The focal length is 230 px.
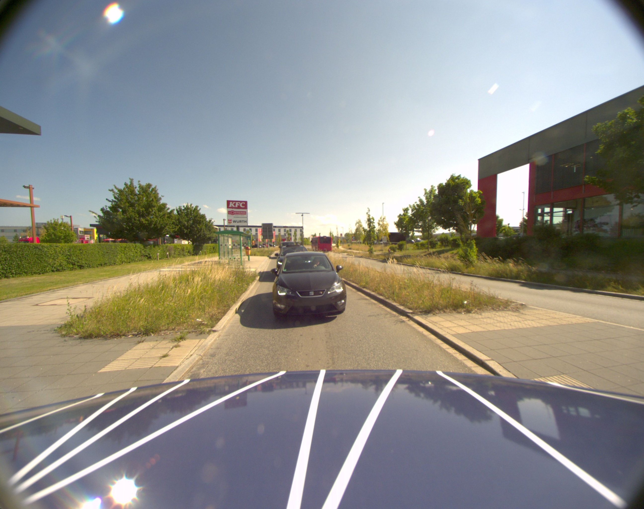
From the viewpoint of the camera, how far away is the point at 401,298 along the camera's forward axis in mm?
5950

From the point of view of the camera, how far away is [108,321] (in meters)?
4.25

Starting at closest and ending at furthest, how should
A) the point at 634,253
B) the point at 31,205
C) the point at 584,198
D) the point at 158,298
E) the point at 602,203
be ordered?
the point at 158,298
the point at 634,253
the point at 31,205
the point at 584,198
the point at 602,203

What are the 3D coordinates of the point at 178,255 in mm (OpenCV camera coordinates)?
(-15504, -130, 24200)

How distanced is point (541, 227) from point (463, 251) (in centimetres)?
737

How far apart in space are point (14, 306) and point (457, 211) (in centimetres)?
2687

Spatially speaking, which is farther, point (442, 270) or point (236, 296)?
point (442, 270)

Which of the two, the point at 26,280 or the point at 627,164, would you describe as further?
the point at 627,164

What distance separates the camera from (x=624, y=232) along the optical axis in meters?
17.2

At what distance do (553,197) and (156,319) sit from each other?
30743 millimetres

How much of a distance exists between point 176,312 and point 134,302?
1.12 meters

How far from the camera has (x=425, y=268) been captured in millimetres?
16072

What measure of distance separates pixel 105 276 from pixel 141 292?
7.18m

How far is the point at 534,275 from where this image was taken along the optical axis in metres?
9.50

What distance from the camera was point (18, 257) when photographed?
936 centimetres

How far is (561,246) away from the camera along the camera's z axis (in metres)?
15.0

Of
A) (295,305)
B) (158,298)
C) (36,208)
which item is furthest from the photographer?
(36,208)

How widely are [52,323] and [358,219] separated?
53328 mm

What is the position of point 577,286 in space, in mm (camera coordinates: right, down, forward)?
(9120, 1054, 8105)

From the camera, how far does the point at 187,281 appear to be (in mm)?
8100

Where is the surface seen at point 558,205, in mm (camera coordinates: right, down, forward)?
(24621, -5403, 23710)

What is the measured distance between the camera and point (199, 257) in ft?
82.8
